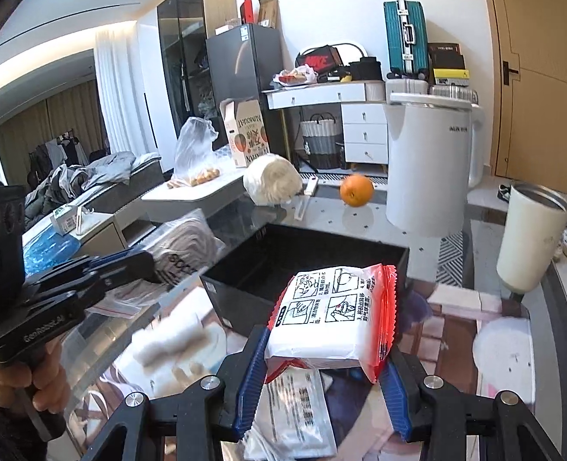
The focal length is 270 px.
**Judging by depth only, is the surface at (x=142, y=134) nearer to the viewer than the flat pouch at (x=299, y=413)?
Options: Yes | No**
No

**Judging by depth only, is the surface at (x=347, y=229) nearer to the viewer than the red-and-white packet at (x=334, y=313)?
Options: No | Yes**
No

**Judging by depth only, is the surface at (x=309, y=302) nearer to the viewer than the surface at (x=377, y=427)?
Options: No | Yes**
Yes

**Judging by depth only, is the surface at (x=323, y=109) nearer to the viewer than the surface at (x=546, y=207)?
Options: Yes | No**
No

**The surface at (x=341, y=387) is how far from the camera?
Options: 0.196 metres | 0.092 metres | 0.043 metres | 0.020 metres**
0.196 metres

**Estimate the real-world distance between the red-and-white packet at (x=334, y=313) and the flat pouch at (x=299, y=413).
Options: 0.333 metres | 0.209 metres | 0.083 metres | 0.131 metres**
0.131 metres

